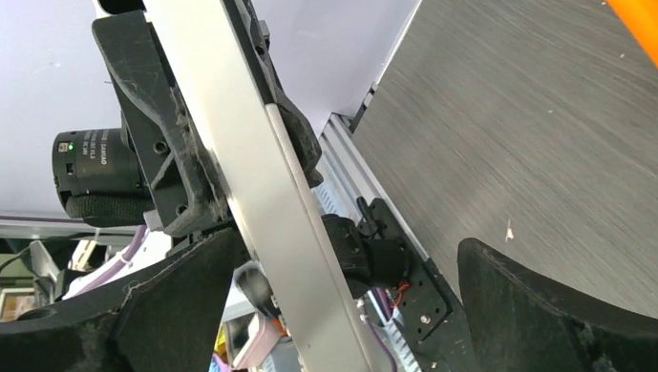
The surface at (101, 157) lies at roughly 257mm from the camera.
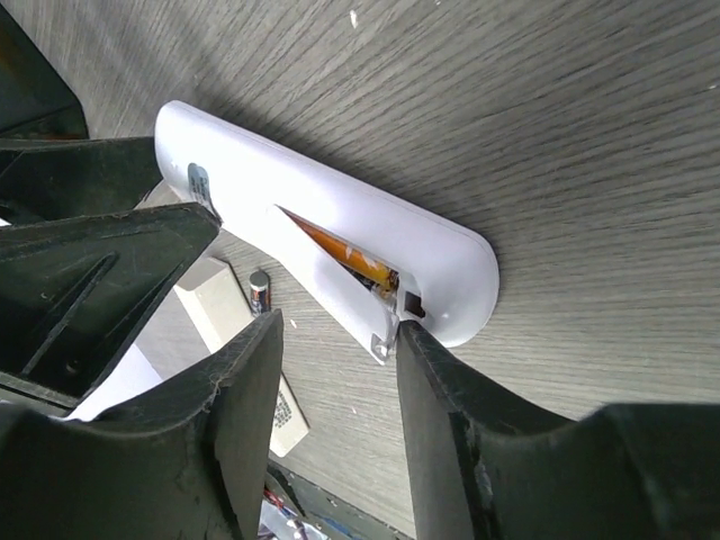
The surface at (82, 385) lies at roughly 170mm from the camera.
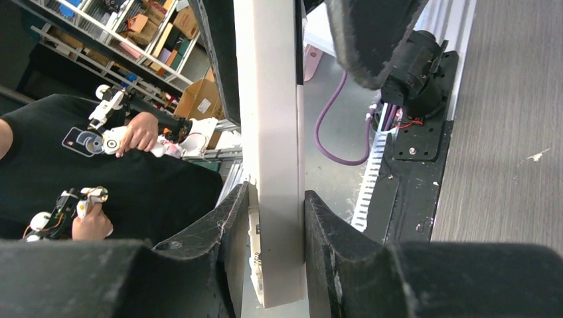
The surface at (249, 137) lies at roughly 124mm from the camera.
